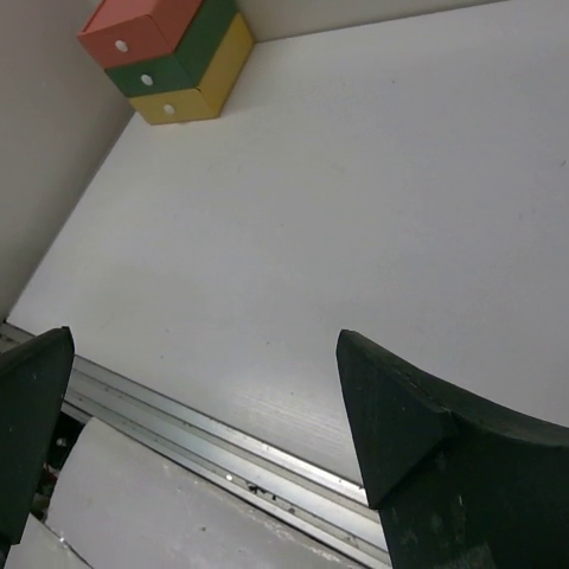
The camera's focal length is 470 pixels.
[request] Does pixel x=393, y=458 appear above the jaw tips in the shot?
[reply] No.
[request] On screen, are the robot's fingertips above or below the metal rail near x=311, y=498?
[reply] The robot's fingertips appear above the metal rail near x=311, y=498 in the camera image.
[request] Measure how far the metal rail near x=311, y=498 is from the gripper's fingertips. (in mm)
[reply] 394 millimetres, roughly.
